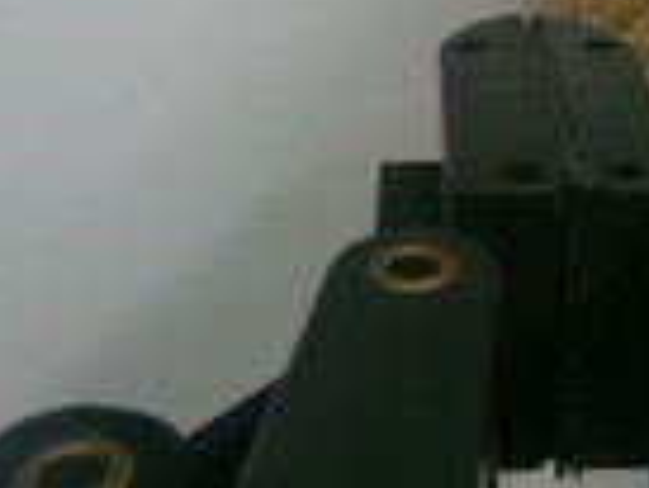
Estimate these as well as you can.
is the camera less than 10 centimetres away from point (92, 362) No
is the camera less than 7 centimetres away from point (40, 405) No
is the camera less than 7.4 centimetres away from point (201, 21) No
